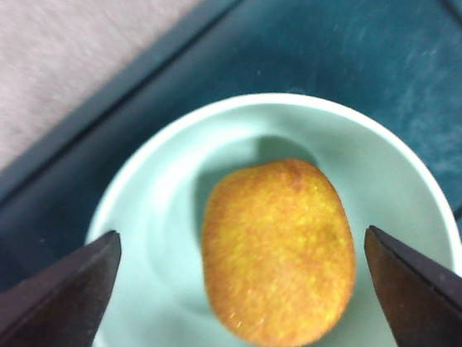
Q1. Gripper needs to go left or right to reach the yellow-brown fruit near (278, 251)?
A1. right

